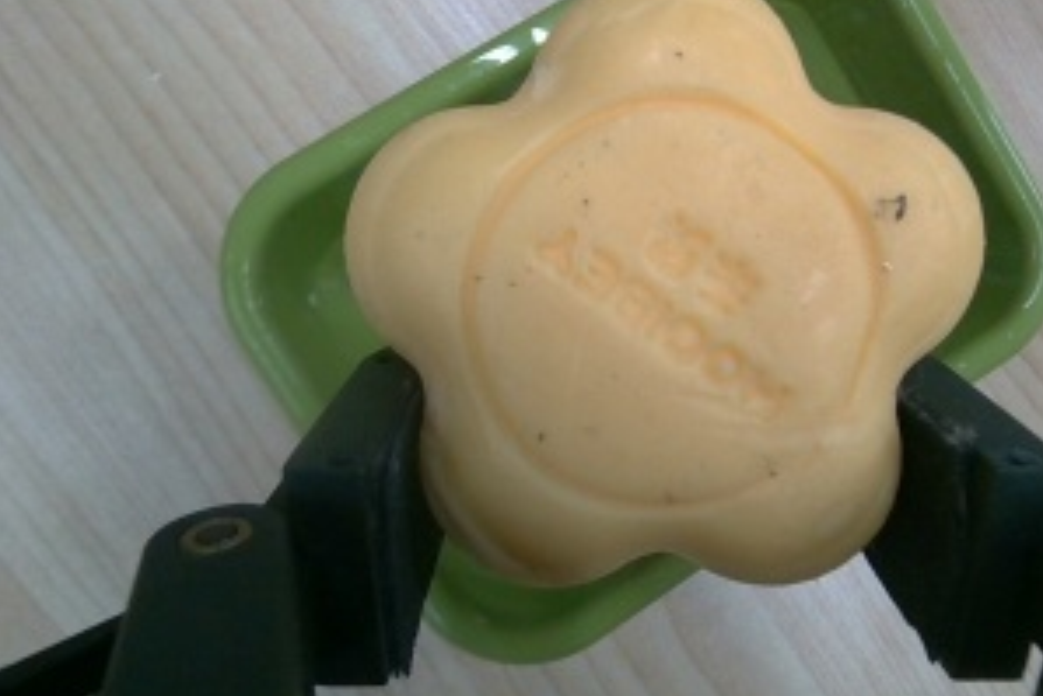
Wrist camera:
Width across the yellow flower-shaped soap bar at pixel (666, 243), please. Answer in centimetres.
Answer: Just about 6.1cm.
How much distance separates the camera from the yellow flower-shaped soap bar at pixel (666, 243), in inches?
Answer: 2.7in from the camera.
